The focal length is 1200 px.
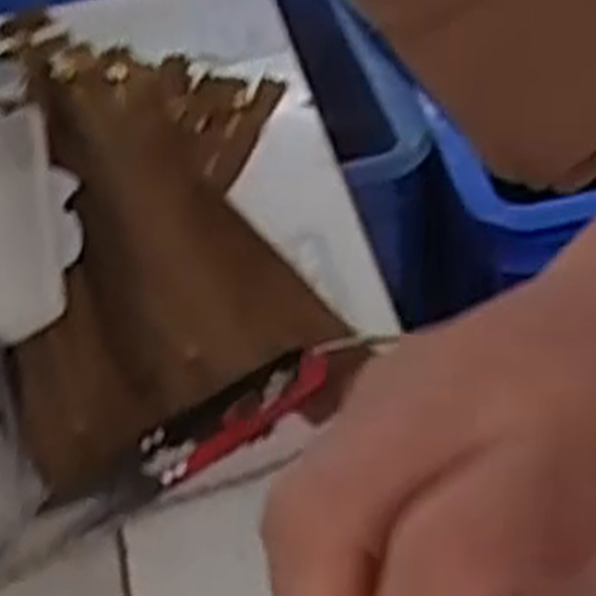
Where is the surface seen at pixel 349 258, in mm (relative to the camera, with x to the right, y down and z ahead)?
(20, -15, 471)

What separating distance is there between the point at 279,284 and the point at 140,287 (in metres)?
0.051

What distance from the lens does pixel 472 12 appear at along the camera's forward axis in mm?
726

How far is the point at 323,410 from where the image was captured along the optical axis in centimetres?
41.7

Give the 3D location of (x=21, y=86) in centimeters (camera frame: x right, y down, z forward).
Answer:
(-12.0, -9.2, 54.8)

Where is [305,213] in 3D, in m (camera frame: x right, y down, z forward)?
(0.003, -0.033, 0.484)

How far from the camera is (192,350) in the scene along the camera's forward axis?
1.397ft

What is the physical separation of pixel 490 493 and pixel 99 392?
238 millimetres

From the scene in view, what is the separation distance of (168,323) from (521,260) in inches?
9.13

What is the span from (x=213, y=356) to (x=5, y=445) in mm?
78

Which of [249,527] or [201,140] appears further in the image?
[201,140]

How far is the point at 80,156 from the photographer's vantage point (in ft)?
1.582

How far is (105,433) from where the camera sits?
41.5 cm

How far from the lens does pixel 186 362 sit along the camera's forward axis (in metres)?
0.425

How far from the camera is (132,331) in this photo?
0.435 meters

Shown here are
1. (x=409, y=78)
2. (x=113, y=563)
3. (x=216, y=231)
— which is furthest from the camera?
(x=409, y=78)

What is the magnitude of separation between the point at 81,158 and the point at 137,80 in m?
0.077

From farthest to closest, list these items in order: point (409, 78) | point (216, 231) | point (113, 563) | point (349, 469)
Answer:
point (409, 78)
point (216, 231)
point (113, 563)
point (349, 469)

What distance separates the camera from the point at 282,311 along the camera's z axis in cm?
44.3

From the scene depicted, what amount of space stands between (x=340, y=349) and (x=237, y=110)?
0.533 feet

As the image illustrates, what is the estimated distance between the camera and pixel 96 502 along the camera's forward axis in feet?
1.306

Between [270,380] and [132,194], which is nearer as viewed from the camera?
[270,380]

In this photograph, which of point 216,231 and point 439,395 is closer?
point 439,395
